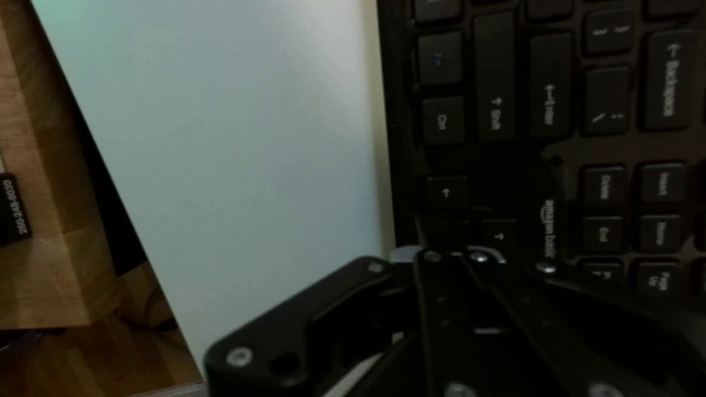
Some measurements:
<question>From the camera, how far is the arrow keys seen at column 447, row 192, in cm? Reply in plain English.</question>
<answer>The range from the camera to the arrow keys seen at column 447, row 192 is 16.8 centimeters.</answer>
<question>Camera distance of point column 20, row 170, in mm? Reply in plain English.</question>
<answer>From the viewpoint of this photo, point column 20, row 170 is 223 millimeters away.</answer>
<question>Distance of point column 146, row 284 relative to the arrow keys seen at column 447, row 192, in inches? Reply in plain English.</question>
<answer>The Euclidean distance from the arrow keys seen at column 447, row 192 to point column 146, row 284 measures 46.5 inches.</answer>
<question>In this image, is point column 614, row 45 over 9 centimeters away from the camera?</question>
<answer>Yes</answer>
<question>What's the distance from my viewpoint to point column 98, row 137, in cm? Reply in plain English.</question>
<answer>Point column 98, row 137 lies at roughly 21.1 centimeters from the camera.</answer>
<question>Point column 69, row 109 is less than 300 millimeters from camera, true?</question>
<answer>Yes</answer>
